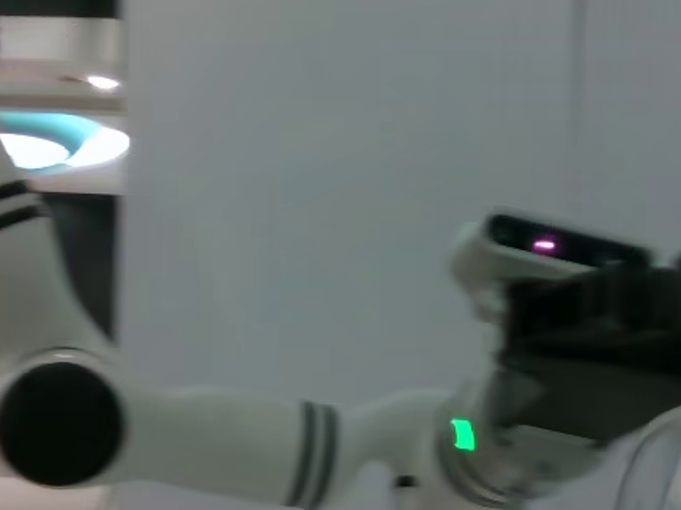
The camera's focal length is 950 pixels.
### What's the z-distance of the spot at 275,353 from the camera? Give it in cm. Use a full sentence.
The camera is separated from the spot at 275,353 by 81.3 centimeters.

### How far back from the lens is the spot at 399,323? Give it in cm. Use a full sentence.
The camera sees the spot at 399,323 at a depth of 79.5 centimeters.

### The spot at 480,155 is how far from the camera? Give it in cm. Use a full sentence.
In camera coordinates, the spot at 480,155 has a depth of 79.4 centimeters.

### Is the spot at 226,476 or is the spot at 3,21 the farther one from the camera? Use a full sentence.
Of the spot at 226,476 and the spot at 3,21, the camera is farther from the spot at 3,21.

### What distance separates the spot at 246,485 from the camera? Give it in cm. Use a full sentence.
The distance from the camera to the spot at 246,485 is 52.8 centimeters.

